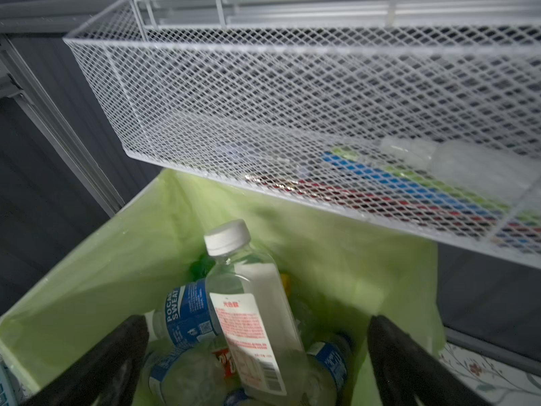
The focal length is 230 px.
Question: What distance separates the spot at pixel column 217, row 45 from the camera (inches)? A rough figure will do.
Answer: 5 inches

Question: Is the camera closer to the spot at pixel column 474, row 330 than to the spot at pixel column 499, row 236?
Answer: no

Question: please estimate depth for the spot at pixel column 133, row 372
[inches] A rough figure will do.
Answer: 3 inches

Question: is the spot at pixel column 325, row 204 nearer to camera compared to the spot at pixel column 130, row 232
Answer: yes

